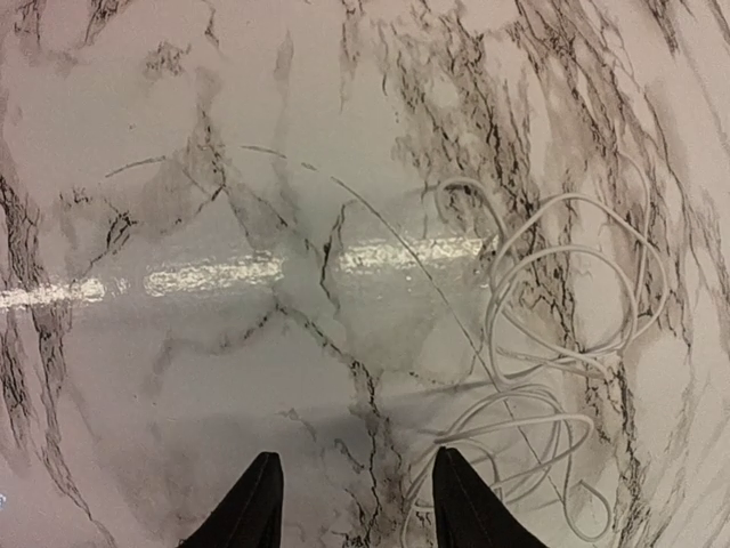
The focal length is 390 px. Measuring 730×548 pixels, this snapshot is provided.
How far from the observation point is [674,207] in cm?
13.6

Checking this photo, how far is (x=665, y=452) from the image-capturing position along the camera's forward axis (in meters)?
0.14

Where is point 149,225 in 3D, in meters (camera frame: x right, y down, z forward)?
(-0.065, -0.014, 0.112)

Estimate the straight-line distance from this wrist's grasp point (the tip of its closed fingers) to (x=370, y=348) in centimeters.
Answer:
3.9

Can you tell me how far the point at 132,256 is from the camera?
0.367 feet

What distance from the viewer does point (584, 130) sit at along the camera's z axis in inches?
5.08

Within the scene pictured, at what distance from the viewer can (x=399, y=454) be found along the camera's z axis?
0.12 m

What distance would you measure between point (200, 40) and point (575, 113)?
5.55 inches

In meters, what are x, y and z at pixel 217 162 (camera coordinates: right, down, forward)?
(-0.043, -0.034, 0.114)

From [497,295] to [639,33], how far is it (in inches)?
6.10

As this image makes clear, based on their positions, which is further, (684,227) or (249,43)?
(684,227)

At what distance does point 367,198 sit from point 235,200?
41 mm

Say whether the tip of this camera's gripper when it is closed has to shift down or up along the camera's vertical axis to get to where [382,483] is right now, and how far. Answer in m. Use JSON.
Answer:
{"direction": "down", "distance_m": 0.021}

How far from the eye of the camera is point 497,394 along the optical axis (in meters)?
0.13

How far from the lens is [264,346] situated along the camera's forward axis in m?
0.12

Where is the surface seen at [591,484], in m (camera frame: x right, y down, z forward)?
(0.103, 0.093, 0.134)

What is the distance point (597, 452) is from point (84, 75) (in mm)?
251

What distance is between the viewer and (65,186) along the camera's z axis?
108mm

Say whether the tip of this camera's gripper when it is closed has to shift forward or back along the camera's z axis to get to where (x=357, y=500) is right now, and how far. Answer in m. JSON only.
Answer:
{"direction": "forward", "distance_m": 0.028}

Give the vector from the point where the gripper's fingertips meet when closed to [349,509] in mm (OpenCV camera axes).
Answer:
(-3, 32, 28)

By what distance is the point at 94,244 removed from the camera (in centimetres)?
11.0

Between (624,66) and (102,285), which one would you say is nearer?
(102,285)

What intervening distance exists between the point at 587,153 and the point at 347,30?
0.329 ft
